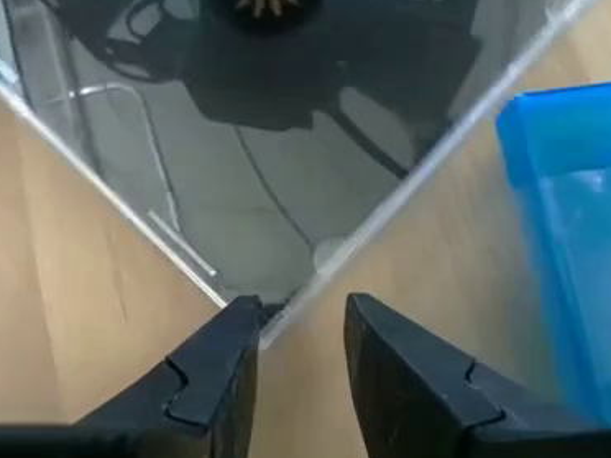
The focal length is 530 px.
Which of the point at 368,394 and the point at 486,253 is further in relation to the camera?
the point at 486,253

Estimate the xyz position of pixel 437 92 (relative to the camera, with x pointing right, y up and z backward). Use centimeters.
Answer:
(3.1, 3.2, -12.8)

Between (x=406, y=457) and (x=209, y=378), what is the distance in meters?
0.029

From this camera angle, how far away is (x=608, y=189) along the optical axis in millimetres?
123

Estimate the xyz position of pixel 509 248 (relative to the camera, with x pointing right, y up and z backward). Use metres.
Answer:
(0.044, -0.004, -0.120)

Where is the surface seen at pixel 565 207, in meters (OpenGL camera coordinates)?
(0.056, 0.005, -0.121)

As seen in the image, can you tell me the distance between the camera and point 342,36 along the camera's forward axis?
130mm

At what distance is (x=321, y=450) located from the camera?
10.6 cm

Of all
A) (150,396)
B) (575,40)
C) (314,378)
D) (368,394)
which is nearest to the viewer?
(150,396)

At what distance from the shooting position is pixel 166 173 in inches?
4.71

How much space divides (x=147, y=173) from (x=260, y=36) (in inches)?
1.69

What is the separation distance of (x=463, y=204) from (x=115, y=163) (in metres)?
0.079

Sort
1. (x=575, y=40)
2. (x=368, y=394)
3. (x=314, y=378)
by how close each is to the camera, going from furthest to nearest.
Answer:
(x=575, y=40) > (x=314, y=378) > (x=368, y=394)

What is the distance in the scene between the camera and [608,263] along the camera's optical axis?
0.119 meters

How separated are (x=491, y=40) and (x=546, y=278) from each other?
0.190 feet

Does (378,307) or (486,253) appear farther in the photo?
(486,253)

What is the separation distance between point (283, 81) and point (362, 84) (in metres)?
0.019

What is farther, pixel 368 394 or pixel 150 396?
pixel 368 394

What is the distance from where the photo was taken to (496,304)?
0.384 ft

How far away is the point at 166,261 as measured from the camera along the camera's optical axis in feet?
0.376

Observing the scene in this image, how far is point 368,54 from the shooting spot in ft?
0.424

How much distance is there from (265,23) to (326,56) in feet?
0.056

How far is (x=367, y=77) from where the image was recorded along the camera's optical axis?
0.128 meters
